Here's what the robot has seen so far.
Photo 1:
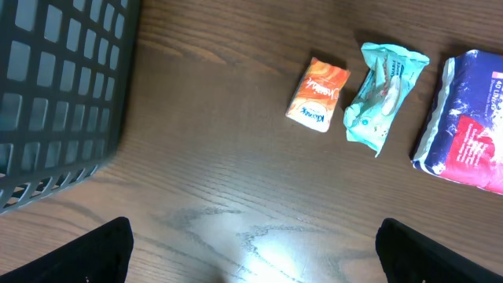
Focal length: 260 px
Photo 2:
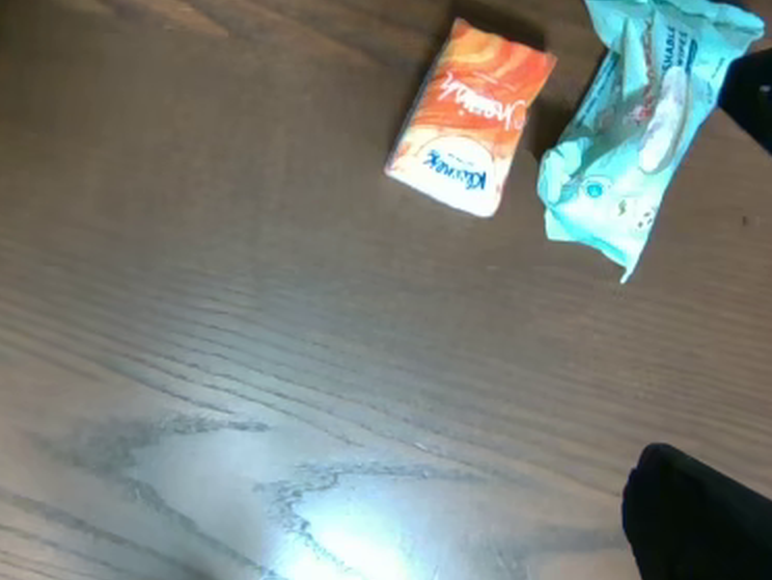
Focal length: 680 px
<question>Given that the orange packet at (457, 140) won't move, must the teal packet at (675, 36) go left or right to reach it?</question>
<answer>left</answer>
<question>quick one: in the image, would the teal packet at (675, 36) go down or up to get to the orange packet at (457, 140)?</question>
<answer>down</answer>
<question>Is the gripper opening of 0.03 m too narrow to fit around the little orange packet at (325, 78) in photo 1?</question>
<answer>yes</answer>
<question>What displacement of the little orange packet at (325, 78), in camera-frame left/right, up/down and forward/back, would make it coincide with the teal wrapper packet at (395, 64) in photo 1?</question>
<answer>0.072 m to the right, 0.012 m up and 0.013 m back</answer>
